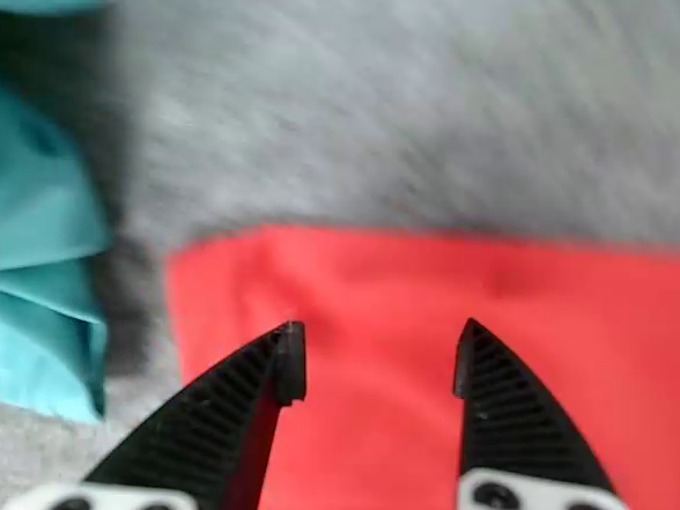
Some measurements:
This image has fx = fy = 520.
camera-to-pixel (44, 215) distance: 12.5 cm
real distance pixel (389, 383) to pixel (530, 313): 4.7 cm
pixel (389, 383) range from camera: 16.7 cm
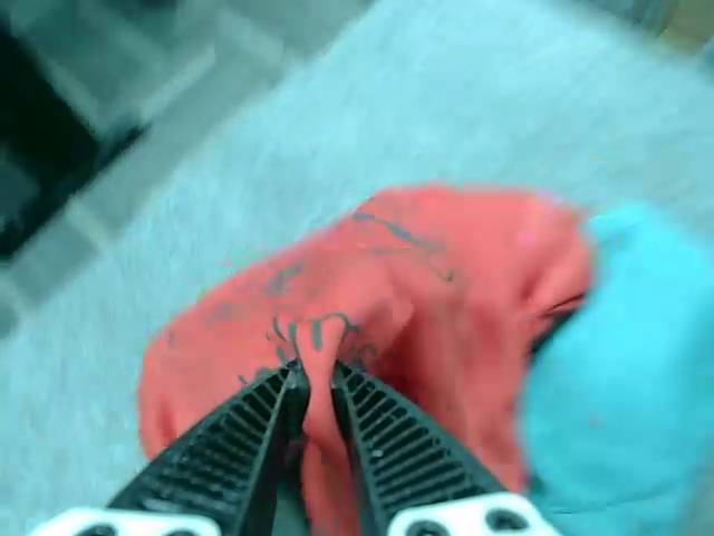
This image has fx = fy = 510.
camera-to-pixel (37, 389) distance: 34.9 cm
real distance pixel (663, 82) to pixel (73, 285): 44.8 cm
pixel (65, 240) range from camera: 129.2 cm
